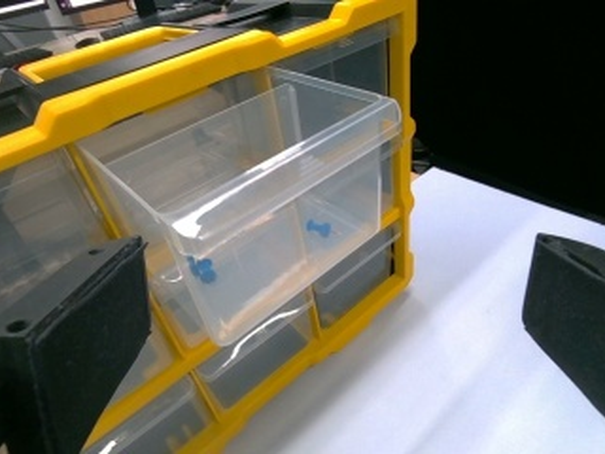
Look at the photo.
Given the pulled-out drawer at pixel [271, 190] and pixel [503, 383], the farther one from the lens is pixel [503, 383].
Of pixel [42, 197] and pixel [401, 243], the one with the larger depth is pixel [401, 243].
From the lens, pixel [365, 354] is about forty-two centimetres away.
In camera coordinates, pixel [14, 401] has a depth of six centimetres.
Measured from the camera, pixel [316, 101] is twenty-three centimetres away.
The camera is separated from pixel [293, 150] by sixteen centimetres.
